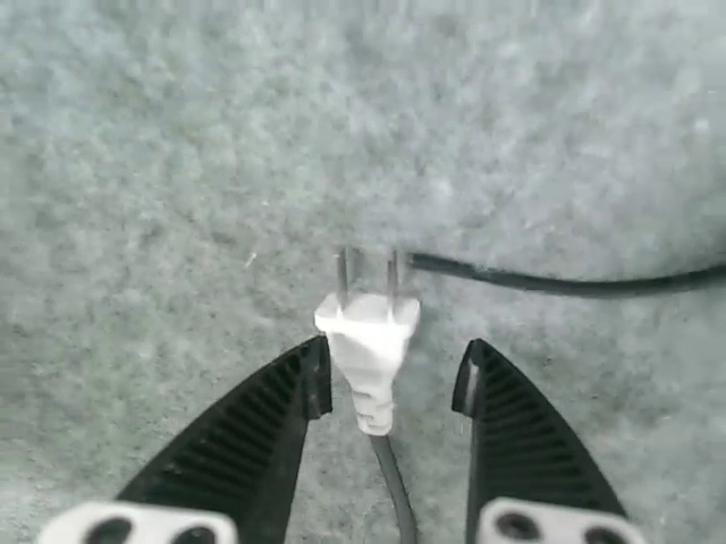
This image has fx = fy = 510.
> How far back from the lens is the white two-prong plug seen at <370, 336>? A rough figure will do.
5 inches
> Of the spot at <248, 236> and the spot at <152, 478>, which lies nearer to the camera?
the spot at <152, 478>
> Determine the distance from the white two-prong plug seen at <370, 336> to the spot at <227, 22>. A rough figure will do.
3 inches
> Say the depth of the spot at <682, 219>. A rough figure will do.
5 inches
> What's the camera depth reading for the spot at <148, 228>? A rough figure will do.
5 inches
